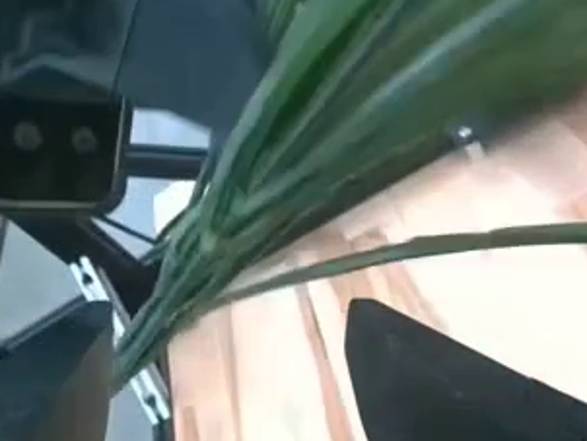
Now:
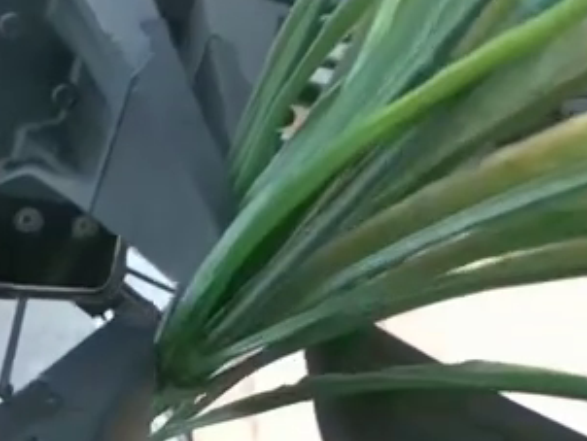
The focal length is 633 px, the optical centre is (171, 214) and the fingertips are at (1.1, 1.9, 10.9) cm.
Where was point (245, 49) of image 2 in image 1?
out of view
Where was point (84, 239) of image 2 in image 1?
[84, 155]
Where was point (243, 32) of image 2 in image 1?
out of view
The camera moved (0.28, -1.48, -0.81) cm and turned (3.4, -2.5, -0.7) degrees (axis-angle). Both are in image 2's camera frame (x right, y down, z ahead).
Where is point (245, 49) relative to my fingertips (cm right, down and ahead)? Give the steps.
Same point in image 1: out of view, so can't triangulate
Depth by eye ≈ 11.8 cm
Right of the camera = (x - centre x) × depth / focal length = (245 - 171) × 11.8 / 633 = 1.4 cm
Down from the camera = (y - centre y) × depth / focal length = (49 - 214) × 11.8 / 633 = -3.1 cm
From the fingertips = (right, down, depth) - fingertips = (1.4, -3.1, 11.8) - (1.1, 1.9, 10.9) = (0.3, -5.0, 0.9) cm
Is that point where the fingertips would close? no
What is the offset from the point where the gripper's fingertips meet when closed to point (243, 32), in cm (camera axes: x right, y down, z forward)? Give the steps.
Same point in image 1: out of view, so can't triangulate
Depth by eye ≈ 12.2 cm
Right of the camera = (x - centre x) × depth / focal length = (243 - 171) × 12.2 / 633 = 1.4 cm
Down from the camera = (y - centre y) × depth / focal length = (32 - 214) × 12.2 / 633 = -3.5 cm
From the fingertips = (right, down, depth) - fingertips = (1.4, -3.5, 12.2) - (1.1, 1.9, 10.9) = (0.3, -5.4, 1.3) cm
Is that point where the fingertips would close? no
